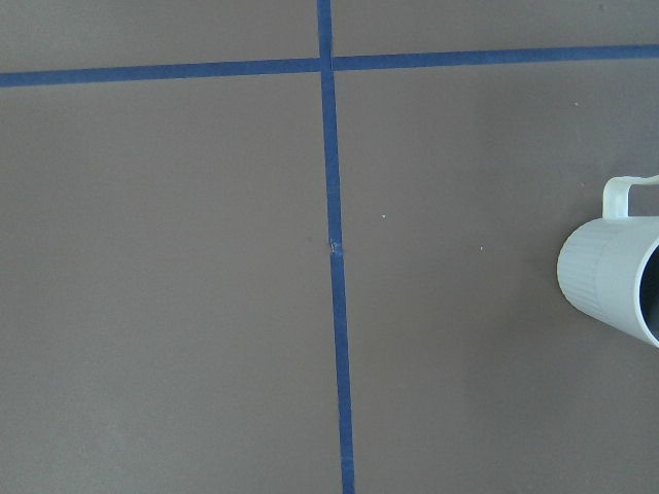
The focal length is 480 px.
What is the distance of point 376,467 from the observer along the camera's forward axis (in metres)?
0.38

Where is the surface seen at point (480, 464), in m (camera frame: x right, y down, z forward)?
(0.119, 0.170, 0.379)

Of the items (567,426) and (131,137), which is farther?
(567,426)

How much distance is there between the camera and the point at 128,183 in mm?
352

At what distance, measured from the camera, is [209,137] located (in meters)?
0.35

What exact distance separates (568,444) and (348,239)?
0.24 m

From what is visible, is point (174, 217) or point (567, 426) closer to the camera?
point (174, 217)

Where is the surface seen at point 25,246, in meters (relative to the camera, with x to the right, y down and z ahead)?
(-0.225, -0.002, 0.353)

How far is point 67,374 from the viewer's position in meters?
0.36

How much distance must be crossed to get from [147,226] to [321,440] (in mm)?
211

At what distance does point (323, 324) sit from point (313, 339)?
1.4 cm

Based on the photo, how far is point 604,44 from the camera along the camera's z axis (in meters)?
0.35

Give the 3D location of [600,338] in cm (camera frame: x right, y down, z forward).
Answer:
(21.1, 6.9, 37.3)

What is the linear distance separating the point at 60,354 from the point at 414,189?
11.59 inches

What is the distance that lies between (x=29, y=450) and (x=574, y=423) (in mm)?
425

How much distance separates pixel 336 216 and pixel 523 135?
0.15 meters

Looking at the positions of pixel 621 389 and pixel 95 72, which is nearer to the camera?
pixel 95 72

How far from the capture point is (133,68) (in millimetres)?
345

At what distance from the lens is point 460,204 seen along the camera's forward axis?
0.36 metres

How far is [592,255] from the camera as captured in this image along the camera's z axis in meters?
0.33

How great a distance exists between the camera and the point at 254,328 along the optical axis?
0.36 meters
